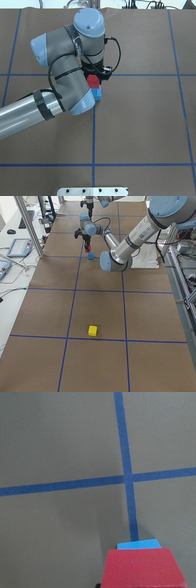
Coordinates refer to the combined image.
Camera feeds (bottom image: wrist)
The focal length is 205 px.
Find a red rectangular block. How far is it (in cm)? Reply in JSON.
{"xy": [142, 568], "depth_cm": 14.0}
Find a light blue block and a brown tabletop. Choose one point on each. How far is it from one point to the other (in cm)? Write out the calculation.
Light blue block: at (138, 544), depth: about 24.3 cm
Brown tabletop: at (50, 429), depth: about 24.0 cm
Difference in the image plane: about 17.0 cm
Depth difference = 24.3 - 24.0 = 0.3 cm
Distance = sqrt(difference in the image plane^2 + depth difference^2) = sqrt(17.0^2 + 0.3^2) = 17.0 cm
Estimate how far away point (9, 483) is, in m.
0.242
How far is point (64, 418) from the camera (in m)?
0.240
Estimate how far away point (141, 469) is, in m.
0.247
